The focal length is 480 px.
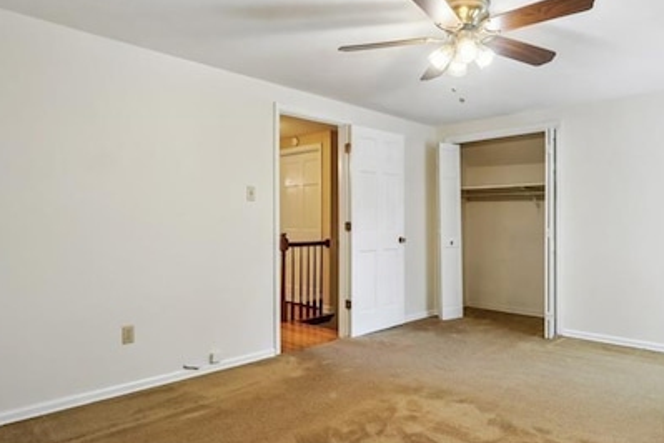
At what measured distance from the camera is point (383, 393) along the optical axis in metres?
3.16

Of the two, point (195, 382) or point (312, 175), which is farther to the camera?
point (312, 175)

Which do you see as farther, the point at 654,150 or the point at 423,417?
the point at 654,150

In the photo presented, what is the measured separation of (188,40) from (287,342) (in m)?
2.78

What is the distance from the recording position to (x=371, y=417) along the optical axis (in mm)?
2786

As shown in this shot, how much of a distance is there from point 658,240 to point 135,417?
4332mm

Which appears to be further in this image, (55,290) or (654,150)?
(654,150)

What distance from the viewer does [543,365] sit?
12.0 ft

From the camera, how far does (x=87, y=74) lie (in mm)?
3213

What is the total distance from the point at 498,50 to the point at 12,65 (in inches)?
109

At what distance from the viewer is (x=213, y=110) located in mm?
3818

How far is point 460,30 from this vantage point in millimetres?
2425

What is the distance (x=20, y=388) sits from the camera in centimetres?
295

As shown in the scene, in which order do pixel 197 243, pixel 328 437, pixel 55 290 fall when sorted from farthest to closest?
pixel 197 243, pixel 55 290, pixel 328 437

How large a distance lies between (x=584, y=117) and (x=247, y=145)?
3.23 meters

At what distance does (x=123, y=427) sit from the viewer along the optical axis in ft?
9.13

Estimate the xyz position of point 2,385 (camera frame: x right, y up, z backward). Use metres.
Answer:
(-1.84, -0.93, -2.89)

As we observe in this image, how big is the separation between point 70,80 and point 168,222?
1.06 m

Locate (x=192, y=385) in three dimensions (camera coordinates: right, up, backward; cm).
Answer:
(-96, -115, -346)

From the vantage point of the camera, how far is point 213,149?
380 centimetres

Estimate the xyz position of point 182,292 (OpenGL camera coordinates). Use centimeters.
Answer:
(-108, -52, -363)

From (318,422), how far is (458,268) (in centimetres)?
342

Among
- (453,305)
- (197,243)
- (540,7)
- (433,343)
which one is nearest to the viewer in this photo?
(540,7)
